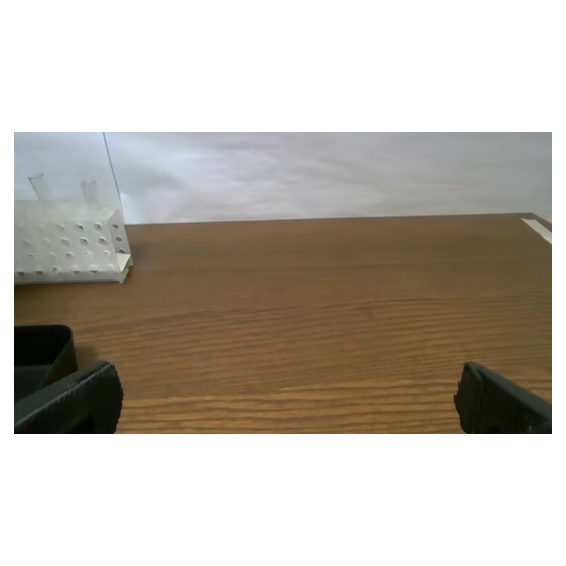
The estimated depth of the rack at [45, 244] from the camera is 42.8 centimeters.
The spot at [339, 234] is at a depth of 58.5 centimeters.
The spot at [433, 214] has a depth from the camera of 66.5 centimeters.
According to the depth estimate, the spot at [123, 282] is 45.9 centimeters from the camera.
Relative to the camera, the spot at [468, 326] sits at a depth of 39.0 centimeters.
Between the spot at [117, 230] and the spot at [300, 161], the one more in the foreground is the spot at [117, 230].
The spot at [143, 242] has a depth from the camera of 55.3 centimeters.
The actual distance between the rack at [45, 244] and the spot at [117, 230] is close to 8.7 centimeters.
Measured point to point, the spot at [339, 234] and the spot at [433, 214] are 22.0 centimeters apart.
